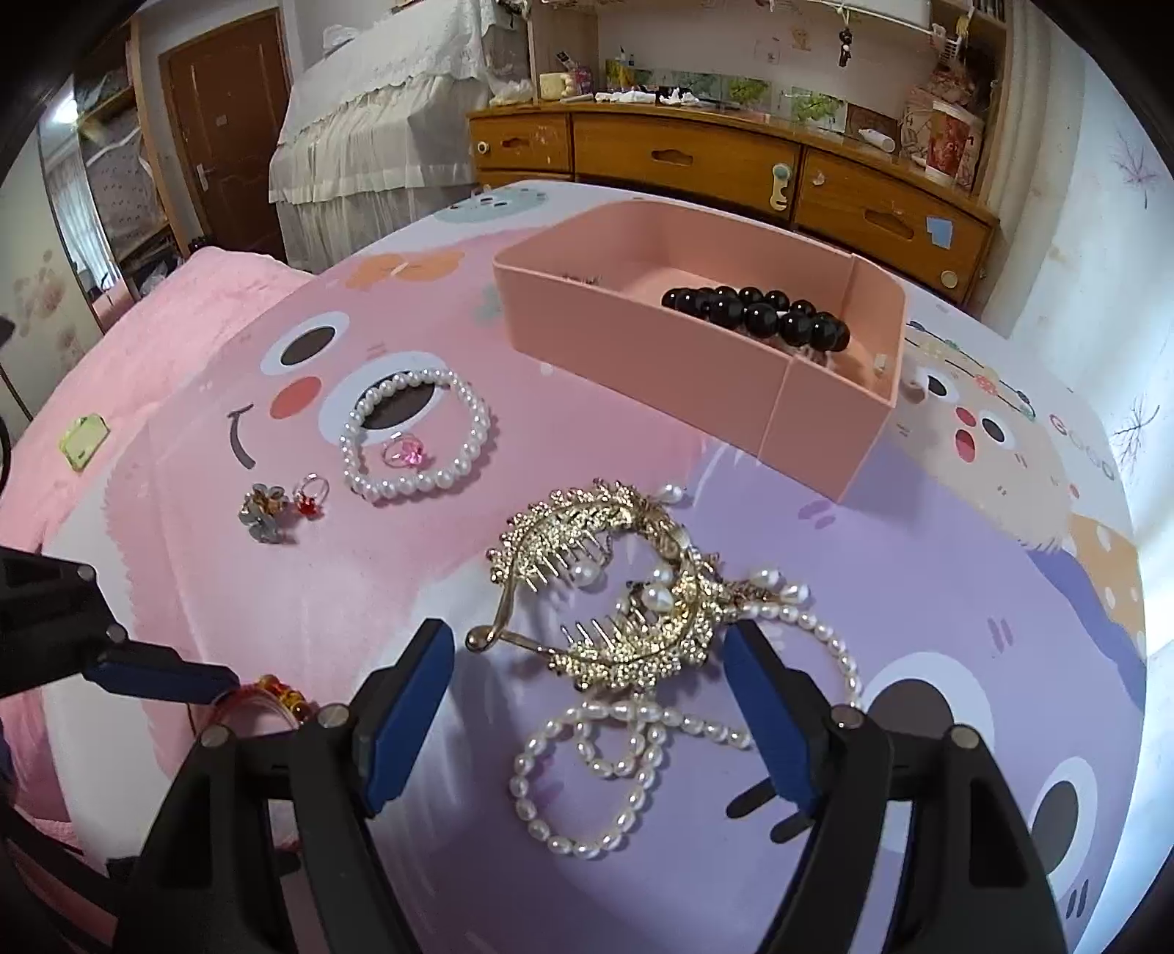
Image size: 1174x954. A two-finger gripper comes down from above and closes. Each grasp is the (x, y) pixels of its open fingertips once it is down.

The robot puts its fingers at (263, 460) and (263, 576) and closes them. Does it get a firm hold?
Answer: Yes

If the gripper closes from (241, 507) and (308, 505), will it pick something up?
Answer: Yes

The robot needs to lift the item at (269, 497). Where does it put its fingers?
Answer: [[241, 554], [295, 472]]

